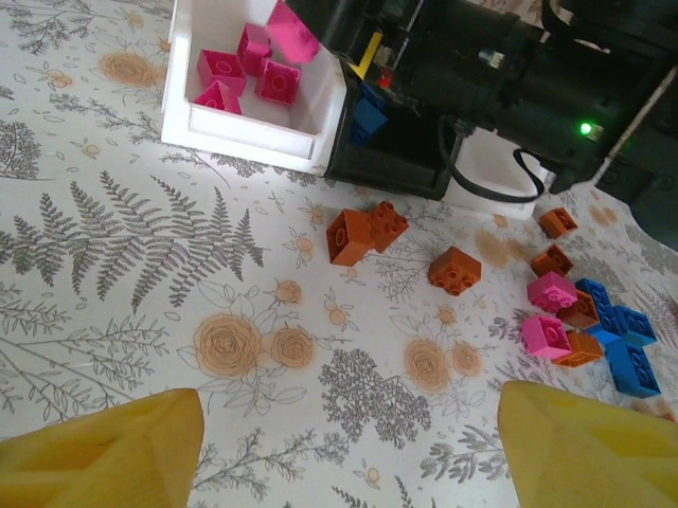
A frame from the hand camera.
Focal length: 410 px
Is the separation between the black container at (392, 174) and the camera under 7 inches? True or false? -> false
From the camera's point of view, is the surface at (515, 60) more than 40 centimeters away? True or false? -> false
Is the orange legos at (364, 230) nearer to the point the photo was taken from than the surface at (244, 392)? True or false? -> false
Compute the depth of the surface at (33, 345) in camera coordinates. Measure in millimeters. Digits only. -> 201
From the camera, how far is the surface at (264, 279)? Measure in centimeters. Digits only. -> 28.1
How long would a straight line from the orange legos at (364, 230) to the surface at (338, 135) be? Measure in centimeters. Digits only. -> 7.7
